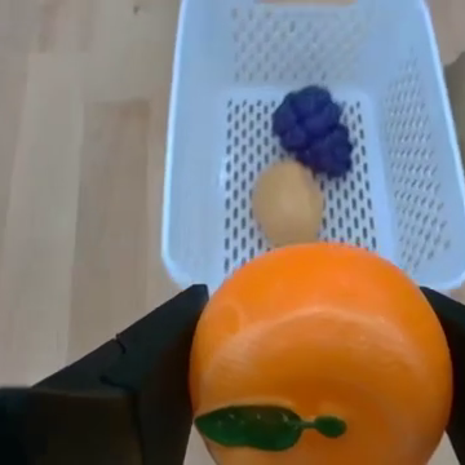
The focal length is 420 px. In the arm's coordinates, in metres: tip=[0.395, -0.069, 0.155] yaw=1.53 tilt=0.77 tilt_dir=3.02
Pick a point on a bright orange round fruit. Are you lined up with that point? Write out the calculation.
Bright orange round fruit: at (322, 351)
Where the gripper would land if it went straight down: (317, 309)
Offset right in the image ≈ -0.005 m
Offset up in the image ≈ -0.016 m
Image right, in the arm's axes = (cos(yaw), sin(yaw)) = (cos(1.53), sin(1.53)) = (0.041, 0.999)
Image up, in the arm's axes = (-sin(yaw), cos(yaw)) = (-0.999, 0.041)
Move = offset right × image right + offset up × image up = -0.005 × (0.041, 0.999) + (-0.016) × (-0.999, 0.041) = (0.016, -0.006) m
Goal = tip + move = (0.395, -0.069) + (0.016, -0.006) = (0.411, -0.075) m
Distance to move = √(0.016² + (-0.006)²) = 0.017 m
Lined up (within 0.02 m)? 0.017 < 0.02, so yes
